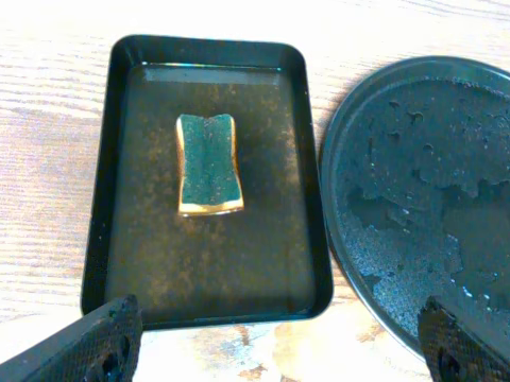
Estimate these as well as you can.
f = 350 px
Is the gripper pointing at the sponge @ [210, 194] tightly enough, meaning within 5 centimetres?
nope
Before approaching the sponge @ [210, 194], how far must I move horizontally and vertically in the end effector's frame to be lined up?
You'd move 6.0 centimetres left and 6.1 centimetres down.
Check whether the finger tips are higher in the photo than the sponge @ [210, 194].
Nope.
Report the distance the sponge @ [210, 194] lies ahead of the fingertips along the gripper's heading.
Estimated 19.4 centimetres.
